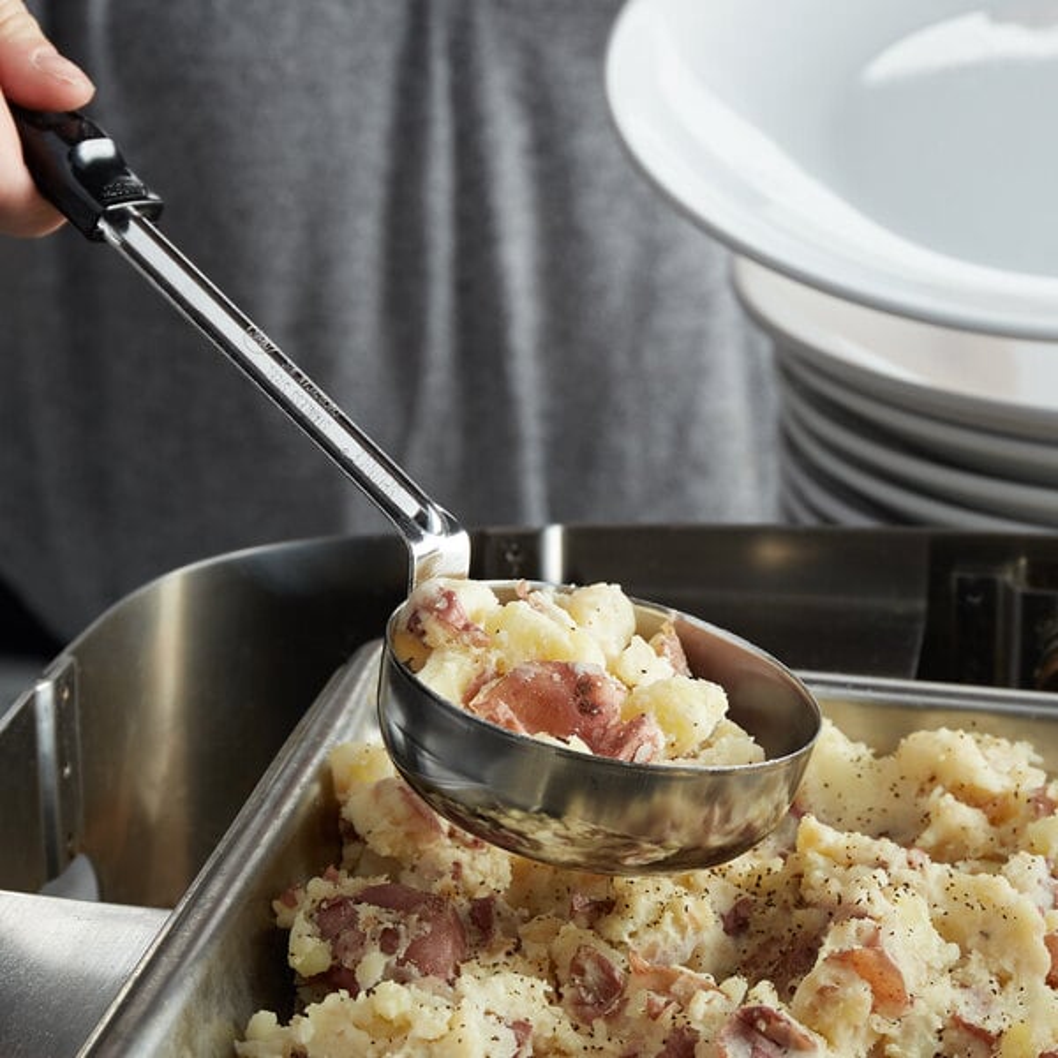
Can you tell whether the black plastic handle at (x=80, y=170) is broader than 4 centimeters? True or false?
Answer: false
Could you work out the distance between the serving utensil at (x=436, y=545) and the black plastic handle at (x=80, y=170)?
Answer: 14.3 centimeters
